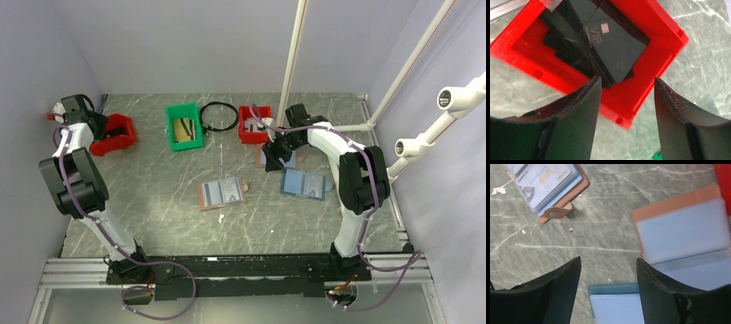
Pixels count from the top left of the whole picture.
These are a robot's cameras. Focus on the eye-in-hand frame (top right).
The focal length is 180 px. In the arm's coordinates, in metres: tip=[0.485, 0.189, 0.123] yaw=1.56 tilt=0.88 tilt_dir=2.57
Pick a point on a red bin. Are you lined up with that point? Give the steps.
Red bin: at (655, 20)
Where the gripper would land if it went straight down: (589, 61)
Offset right in the image ≈ 0.052 m
Offset up in the image ≈ 0.051 m
Image right, in the arm's axes = (cos(yaw), sin(yaw)) = (cos(1.56), sin(1.56)) = (0.011, 1.000)
Image up, in the arm's axes = (-sin(yaw), cos(yaw)) = (-1.000, 0.011)
Move = offset right × image right + offset up × image up = 0.052 × (0.011, 1.000) + 0.051 × (-1.000, 0.011) = (-0.050, 0.053) m
Goal = tip + move = (0.485, 0.189) + (-0.050, 0.053) = (0.435, 0.242) m
Distance to move = √((-0.050)² + 0.053²) = 0.073 m
Lined up (within 0.02 m)? 0.073 ≥ 0.02, so no
